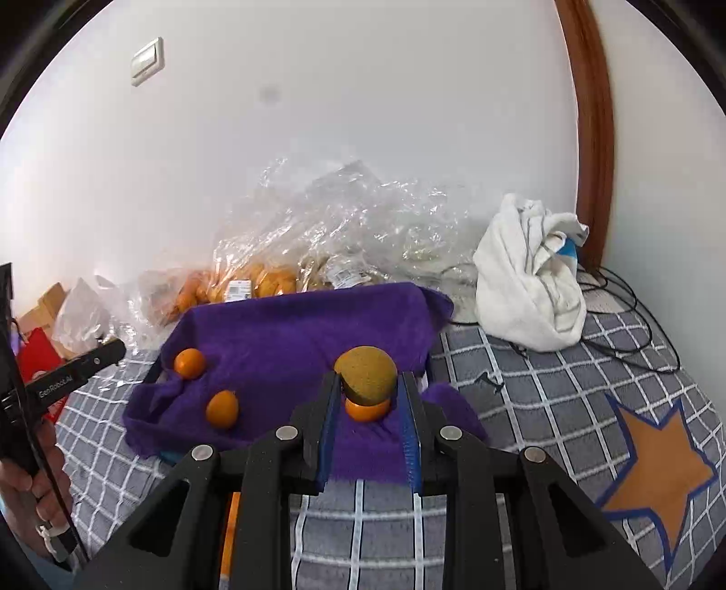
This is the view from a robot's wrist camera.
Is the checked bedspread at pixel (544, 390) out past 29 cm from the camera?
no
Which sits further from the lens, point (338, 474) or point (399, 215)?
point (399, 215)
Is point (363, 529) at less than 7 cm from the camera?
no
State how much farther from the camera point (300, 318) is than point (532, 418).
about 15.1 cm
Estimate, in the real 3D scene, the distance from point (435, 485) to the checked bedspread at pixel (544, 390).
about 21.6 cm
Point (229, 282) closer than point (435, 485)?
no
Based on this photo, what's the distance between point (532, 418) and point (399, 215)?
about 31.3 cm
